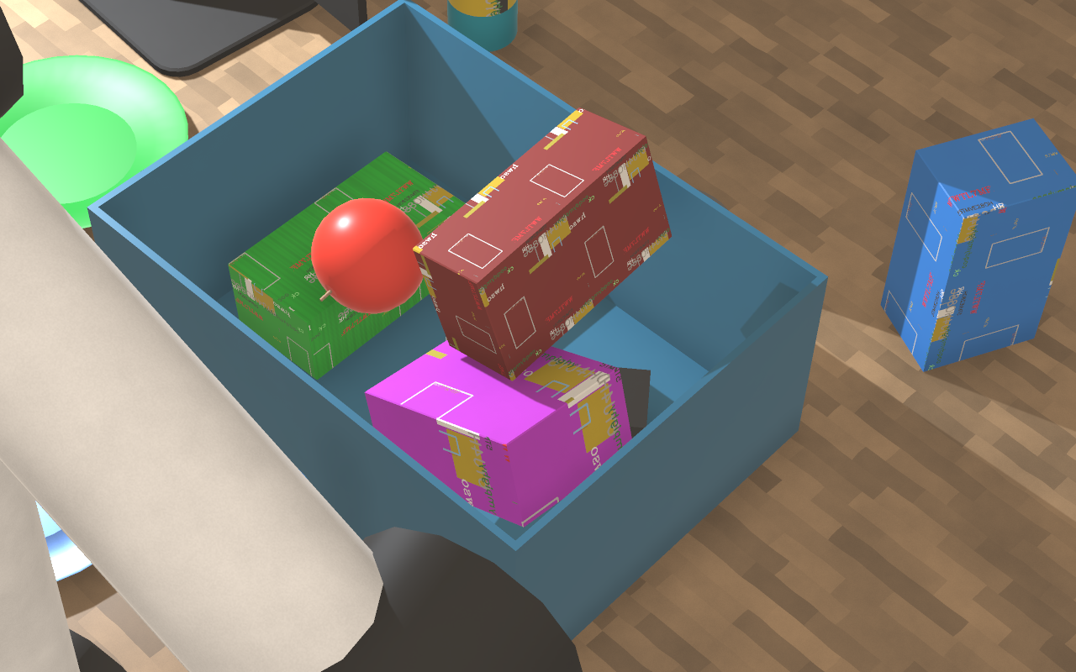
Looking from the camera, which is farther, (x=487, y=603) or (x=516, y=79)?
(x=516, y=79)

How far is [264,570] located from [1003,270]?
0.898 metres

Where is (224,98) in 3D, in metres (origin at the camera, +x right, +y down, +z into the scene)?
(-0.260, -0.197, 1.680)

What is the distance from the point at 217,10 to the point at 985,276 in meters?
0.703

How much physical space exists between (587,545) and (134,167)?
55.9 cm

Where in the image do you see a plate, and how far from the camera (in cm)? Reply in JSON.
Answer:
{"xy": [91, 126], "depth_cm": 165.1}

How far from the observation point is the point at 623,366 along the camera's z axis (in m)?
1.502

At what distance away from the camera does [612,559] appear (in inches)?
52.30

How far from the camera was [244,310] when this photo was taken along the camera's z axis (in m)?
1.503

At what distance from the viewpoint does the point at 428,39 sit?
1.511 metres

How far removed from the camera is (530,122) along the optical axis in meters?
1.478

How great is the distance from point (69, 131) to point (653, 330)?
51.1 centimetres

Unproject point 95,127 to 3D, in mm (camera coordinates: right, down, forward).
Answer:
(-361, -170, 1650)

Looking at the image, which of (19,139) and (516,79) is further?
(19,139)

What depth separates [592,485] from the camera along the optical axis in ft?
4.041

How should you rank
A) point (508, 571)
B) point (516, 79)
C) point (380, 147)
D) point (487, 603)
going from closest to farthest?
point (487, 603), point (508, 571), point (516, 79), point (380, 147)

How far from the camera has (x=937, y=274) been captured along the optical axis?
143.9 cm

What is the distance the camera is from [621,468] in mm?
1252
